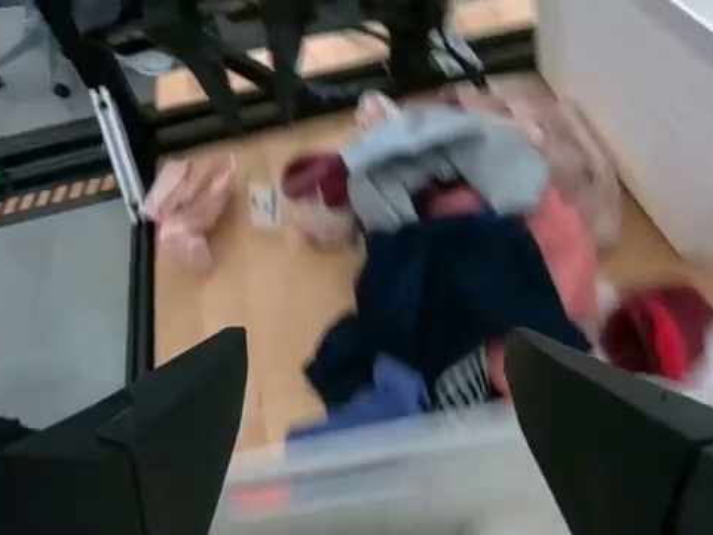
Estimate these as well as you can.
- fingers to the grey garment at pixel (437, 143) how far
[millimetres] Format: JSON
- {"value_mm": 339}
- Still short of the cloth at pixel (453, 287) after the jaws advance 470 mm straight ahead? Format: JSON
- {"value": false}
- Should you shift left or right to be lined up with the cloth at pixel (453, 287)? Format: JSON
- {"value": "right"}
